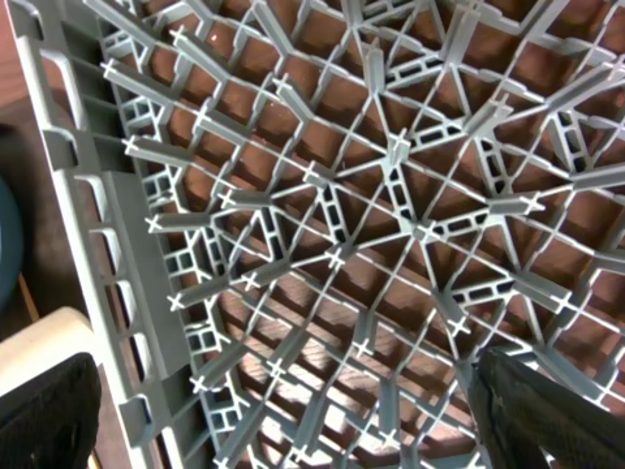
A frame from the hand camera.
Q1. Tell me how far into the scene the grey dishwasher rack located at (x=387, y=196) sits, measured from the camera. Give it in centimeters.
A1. 31.7 cm

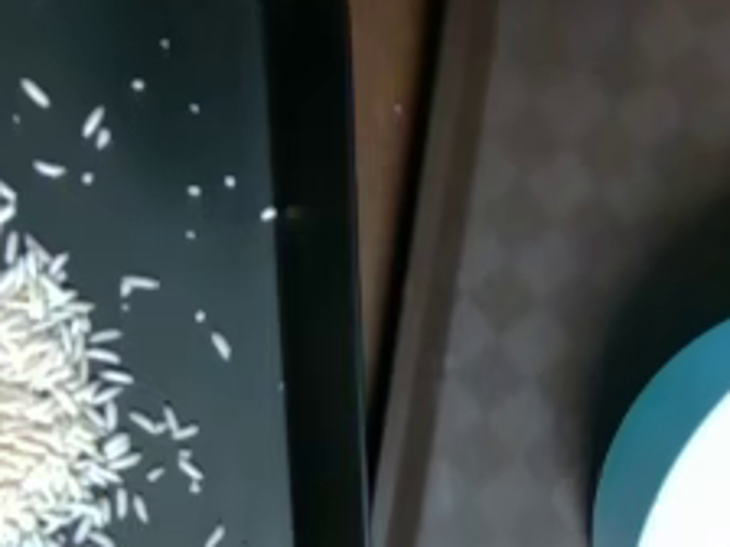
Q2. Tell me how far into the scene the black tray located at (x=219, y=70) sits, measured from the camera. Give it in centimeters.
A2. 20.8 cm

